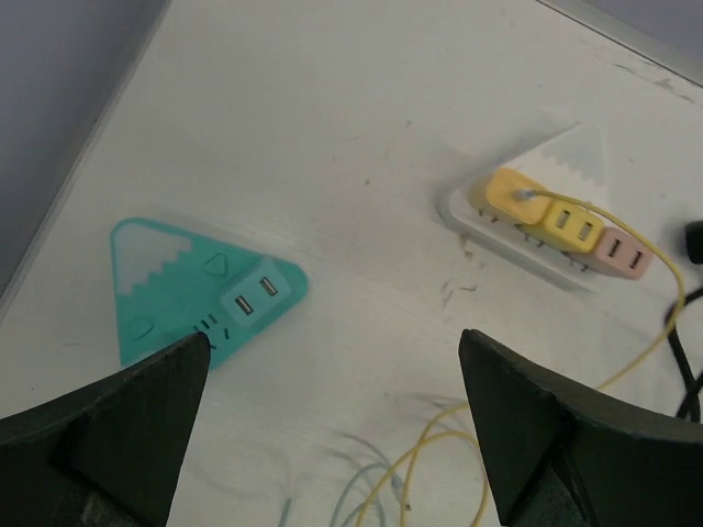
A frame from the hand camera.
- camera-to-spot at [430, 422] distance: 34.1 centimeters
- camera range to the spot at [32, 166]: 30.9 centimeters
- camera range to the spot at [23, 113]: 29.1 centimeters
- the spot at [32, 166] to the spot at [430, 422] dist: 35.7 centimeters
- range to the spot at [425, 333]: 34.7 centimeters
